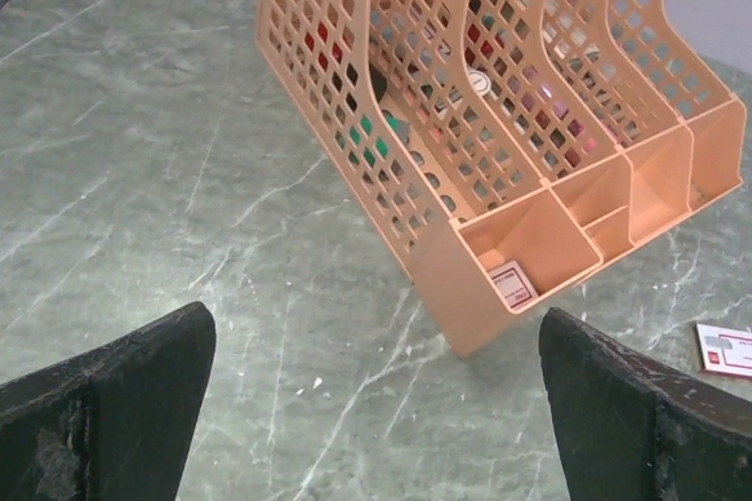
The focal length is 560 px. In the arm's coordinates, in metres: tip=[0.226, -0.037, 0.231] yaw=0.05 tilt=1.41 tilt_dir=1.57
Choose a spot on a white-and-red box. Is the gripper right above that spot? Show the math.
White-and-red box: pixel (735, 355)
Where the gripper would land: (280, 454)
Gap right in the picture ≈ 0.356 m
Gap up in the picture ≈ 0.092 m
Picture right, in the arm's axes = (cos(yaw), sin(yaw)) = (cos(0.05), sin(0.05)) = (0.999, 0.050)
Picture up, in the arm's axes = (-sin(yaw), cos(yaw)) = (-0.050, 0.999)
Move = gap right · picture right + gap up · picture up = 0.356 · (0.999, 0.050) + 0.092 · (-0.050, 0.999) = (0.351, 0.110) m
Target = tip + move = (0.226, -0.037) + (0.351, 0.110) = (0.577, 0.073) m
Length of the move = √(0.351² + 0.110²) = 0.368 m
Lined up (within 0.02 m)? 0.368 ≥ 0.02, so no
